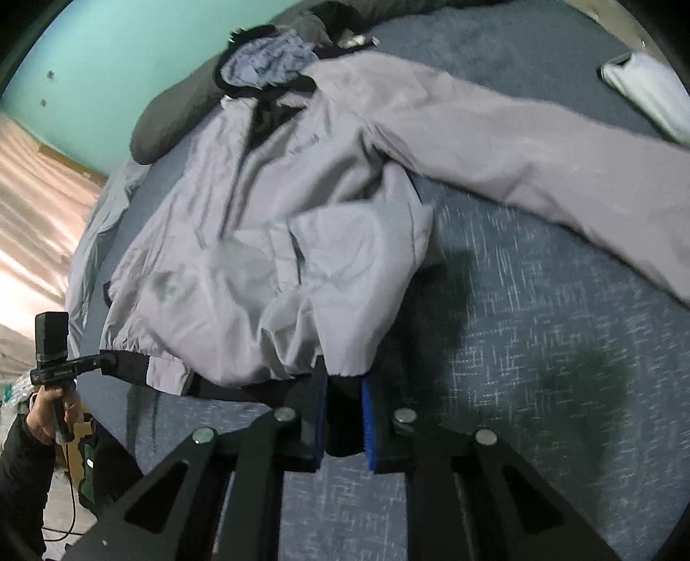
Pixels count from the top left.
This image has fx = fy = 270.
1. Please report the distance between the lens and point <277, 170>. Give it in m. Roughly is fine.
Approx. 0.30m
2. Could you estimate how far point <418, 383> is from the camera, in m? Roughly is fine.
Approx. 0.16m
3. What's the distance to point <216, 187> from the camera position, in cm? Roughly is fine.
Approx. 37cm
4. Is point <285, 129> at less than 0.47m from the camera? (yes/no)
Yes
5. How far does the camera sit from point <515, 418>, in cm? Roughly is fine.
Approx. 12cm
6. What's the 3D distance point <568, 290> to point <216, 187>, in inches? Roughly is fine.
Approx. 18in
